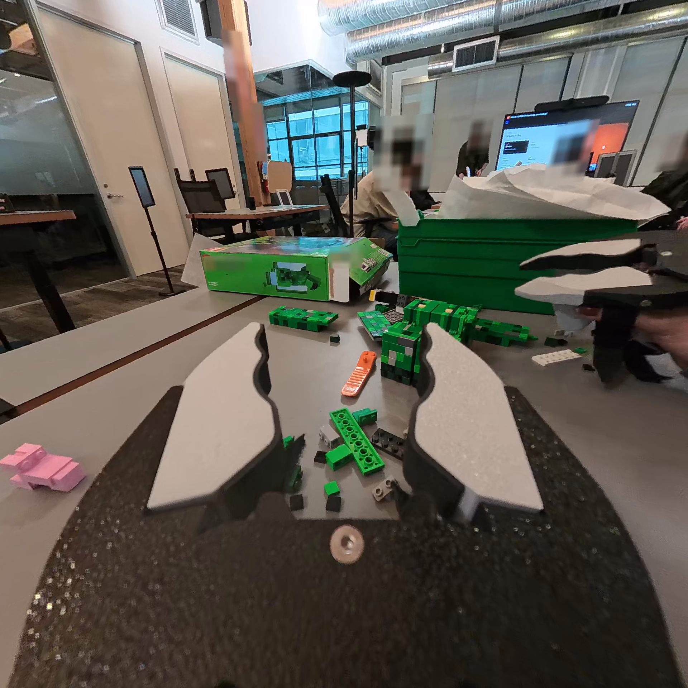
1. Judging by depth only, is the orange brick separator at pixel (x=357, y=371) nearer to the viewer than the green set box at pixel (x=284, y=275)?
Yes
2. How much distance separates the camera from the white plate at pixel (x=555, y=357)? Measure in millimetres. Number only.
306
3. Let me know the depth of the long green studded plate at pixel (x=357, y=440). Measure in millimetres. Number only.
213
